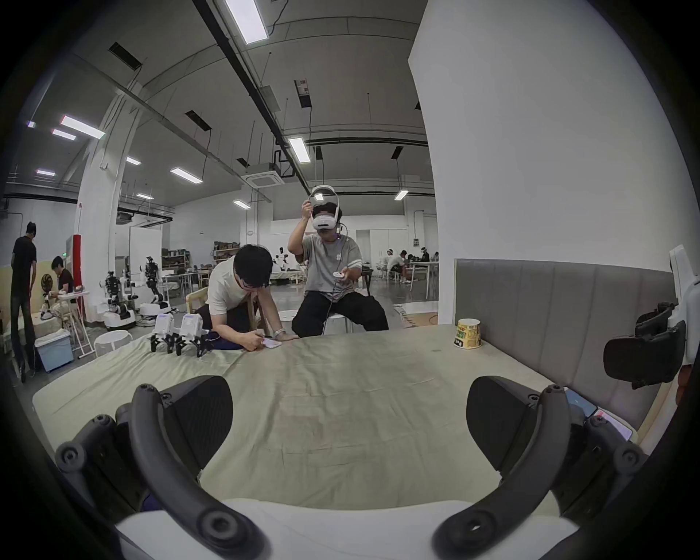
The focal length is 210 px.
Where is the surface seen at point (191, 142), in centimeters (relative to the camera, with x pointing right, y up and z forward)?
(-408.4, 356.0, 346.9)

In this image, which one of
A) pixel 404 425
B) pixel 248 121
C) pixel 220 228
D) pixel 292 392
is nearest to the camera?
pixel 404 425

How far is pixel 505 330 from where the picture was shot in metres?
0.669

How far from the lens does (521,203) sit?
59.8cm

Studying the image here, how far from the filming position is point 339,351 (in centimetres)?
85.5

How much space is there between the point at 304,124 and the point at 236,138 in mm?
2323

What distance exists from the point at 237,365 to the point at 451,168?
5.329ft

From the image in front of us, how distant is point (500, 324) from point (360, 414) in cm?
66.8

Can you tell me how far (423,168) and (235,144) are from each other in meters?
7.167

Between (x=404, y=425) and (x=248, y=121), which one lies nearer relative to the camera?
(x=404, y=425)

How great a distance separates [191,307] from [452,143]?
213.1cm

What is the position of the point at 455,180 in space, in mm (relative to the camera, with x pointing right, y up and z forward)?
(684, 654, 1141)

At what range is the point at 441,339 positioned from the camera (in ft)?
2.965

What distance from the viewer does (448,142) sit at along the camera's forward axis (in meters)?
1.119

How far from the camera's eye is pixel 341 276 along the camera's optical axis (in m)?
1.394

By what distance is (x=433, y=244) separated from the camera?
7.328m

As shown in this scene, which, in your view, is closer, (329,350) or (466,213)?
(329,350)

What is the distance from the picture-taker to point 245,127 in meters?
4.561

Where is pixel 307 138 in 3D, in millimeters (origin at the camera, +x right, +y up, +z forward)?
(-1179, 3931, 4771)

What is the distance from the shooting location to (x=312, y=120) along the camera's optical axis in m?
4.629

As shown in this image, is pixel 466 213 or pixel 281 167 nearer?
pixel 466 213

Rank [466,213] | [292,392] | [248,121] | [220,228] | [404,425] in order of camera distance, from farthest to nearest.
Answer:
[220,228], [248,121], [466,213], [292,392], [404,425]

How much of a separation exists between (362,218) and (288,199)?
3.065m
